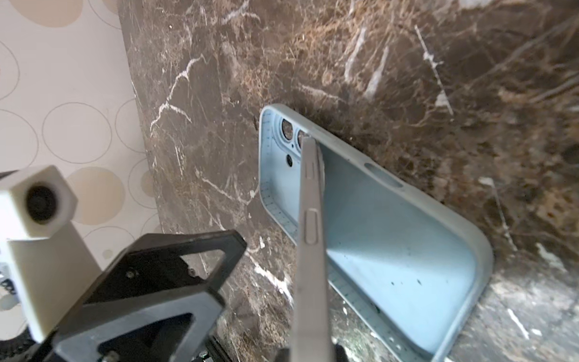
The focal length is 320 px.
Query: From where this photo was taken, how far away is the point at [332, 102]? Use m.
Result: Around 0.166 m.
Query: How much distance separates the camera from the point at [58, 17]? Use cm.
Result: Maybe 59.2 cm.
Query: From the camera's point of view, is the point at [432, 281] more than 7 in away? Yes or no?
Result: No
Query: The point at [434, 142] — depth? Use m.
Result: It's roughly 0.121 m from the lens.
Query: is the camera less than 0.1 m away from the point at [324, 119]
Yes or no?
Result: No
